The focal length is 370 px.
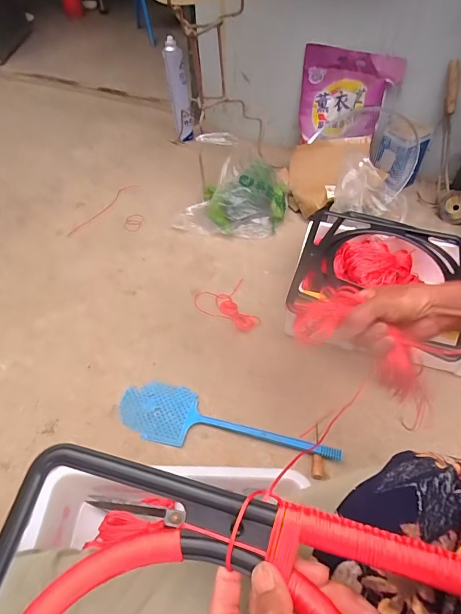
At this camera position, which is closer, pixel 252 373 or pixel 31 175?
pixel 252 373

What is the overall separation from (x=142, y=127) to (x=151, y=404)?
4.156ft

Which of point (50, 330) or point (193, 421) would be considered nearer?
point (193, 421)

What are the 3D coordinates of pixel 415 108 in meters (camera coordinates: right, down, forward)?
(0.554, -0.597, 1.116)

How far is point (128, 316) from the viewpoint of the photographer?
91.0 centimetres

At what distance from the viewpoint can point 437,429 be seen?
0.724 metres

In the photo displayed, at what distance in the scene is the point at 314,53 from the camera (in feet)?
3.769

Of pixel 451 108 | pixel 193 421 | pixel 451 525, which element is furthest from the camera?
pixel 451 108

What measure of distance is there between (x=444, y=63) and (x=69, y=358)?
48.20 inches

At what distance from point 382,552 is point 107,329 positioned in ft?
2.501

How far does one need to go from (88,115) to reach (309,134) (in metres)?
1.008

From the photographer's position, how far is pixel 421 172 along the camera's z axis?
125.3 cm

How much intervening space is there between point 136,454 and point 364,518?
50.1cm

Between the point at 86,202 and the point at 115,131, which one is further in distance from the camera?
the point at 115,131

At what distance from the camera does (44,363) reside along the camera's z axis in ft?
2.705

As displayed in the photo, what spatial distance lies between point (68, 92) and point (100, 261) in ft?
3.977

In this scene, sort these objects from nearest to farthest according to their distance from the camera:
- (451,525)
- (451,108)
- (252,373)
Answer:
(451,525) < (252,373) < (451,108)

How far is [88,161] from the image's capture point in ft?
4.359

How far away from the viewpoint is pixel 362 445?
699mm

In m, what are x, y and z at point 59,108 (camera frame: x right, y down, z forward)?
(-0.828, -0.964, 1.804)

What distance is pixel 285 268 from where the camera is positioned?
106.8cm

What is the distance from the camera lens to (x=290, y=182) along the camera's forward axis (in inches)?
47.95

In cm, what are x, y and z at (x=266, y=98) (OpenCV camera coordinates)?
(12.8, -74.6, 132.9)
